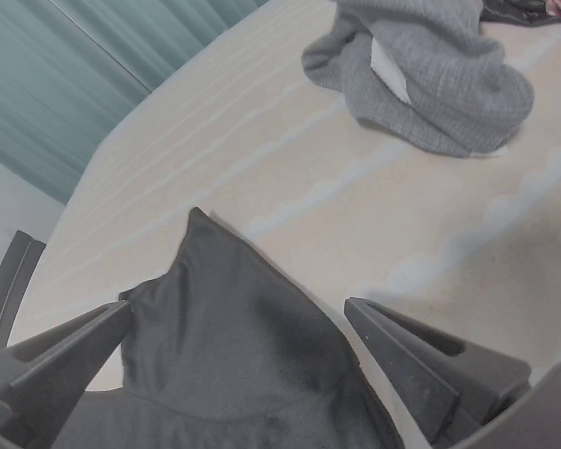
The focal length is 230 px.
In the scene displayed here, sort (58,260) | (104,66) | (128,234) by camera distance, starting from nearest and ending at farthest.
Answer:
(128,234), (58,260), (104,66)

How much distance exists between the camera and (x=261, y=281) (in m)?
0.144

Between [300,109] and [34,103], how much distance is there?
192.8 centimetres

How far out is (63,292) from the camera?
0.317 m

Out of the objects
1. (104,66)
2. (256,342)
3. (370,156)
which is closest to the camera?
(256,342)

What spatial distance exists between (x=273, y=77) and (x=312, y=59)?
0.277ft

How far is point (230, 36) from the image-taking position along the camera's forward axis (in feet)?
1.966

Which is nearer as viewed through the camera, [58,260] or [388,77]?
[388,77]

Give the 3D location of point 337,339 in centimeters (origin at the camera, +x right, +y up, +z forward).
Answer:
(2.8, -5.5, 10.9)

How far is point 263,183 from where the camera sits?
0.198 m

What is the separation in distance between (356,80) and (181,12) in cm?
124.2

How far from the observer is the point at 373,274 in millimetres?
126

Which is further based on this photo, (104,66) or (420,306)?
(104,66)

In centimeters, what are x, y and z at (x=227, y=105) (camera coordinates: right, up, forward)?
(-7.7, 18.0, 31.8)

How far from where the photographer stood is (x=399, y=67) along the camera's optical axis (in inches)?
4.69

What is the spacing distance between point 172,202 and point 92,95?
4.821ft

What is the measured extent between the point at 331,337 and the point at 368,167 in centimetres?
10.8

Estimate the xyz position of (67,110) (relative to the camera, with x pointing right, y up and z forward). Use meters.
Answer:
(-1.407, 0.730, 1.025)

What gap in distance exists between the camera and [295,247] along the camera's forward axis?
0.512 ft

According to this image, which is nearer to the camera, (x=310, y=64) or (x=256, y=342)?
(x=256, y=342)

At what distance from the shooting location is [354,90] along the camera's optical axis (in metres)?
0.155

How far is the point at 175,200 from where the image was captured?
0.258 meters

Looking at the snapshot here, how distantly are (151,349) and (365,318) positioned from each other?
0.163 metres
